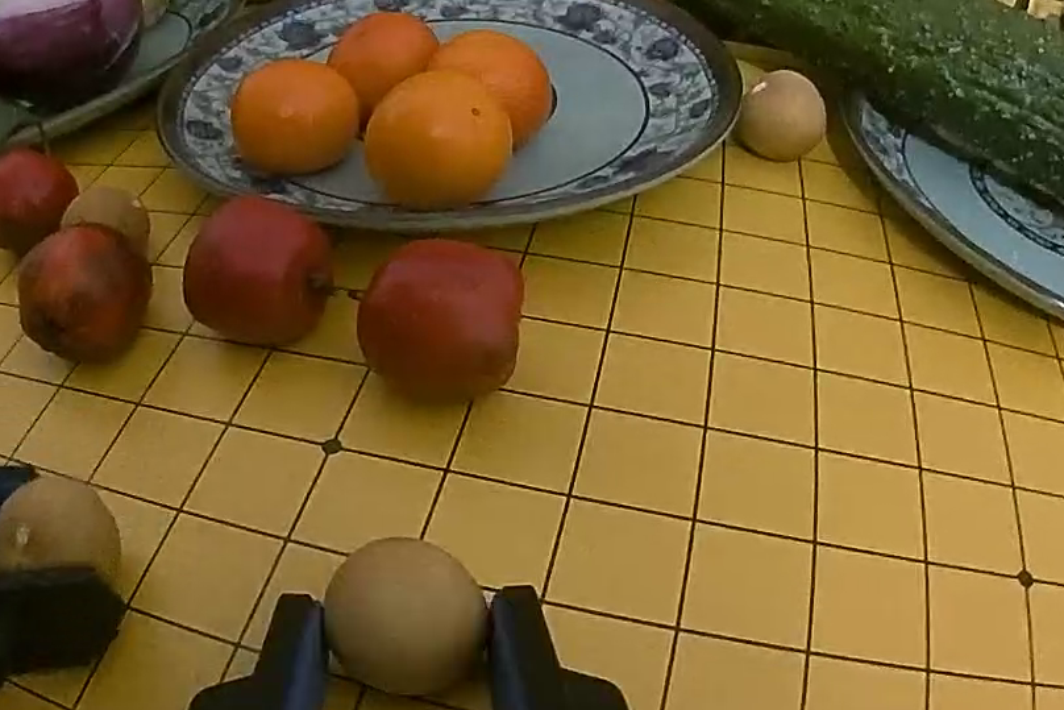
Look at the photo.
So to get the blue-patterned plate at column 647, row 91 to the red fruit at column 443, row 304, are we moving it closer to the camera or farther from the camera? Closer
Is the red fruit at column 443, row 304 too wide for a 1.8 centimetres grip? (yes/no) Yes
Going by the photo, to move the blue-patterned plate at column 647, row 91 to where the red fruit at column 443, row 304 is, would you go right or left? Left
